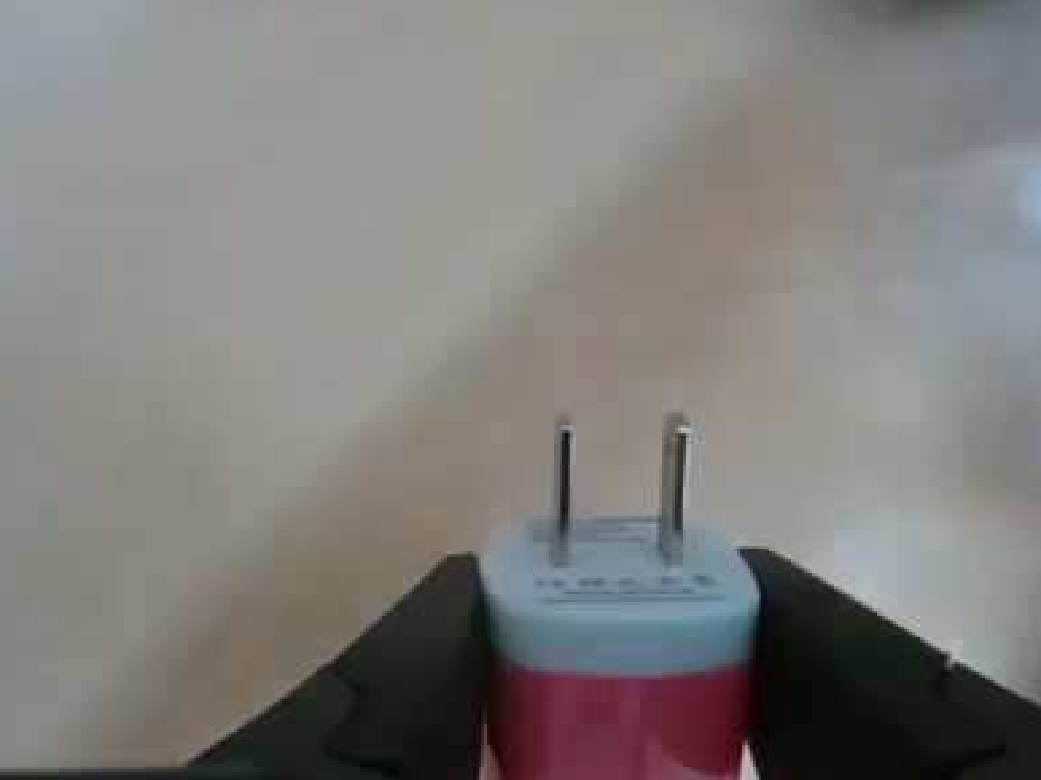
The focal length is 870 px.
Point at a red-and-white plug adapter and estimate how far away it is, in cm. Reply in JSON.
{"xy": [620, 593], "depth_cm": 9.1}
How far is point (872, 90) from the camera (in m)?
0.243
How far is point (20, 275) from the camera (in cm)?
12.6
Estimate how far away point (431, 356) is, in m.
0.165
